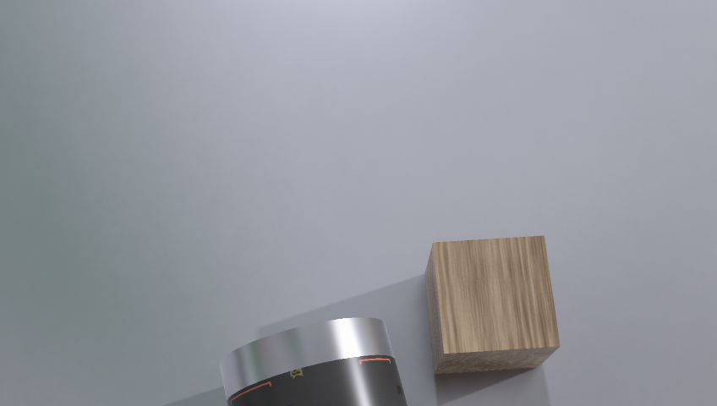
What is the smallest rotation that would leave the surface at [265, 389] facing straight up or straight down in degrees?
Approximately 29°.
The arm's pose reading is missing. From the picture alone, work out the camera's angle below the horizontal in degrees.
Approximately 69°.
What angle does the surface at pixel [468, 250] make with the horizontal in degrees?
Approximately 0°.
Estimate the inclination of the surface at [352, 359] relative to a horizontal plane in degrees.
Approximately 29°.
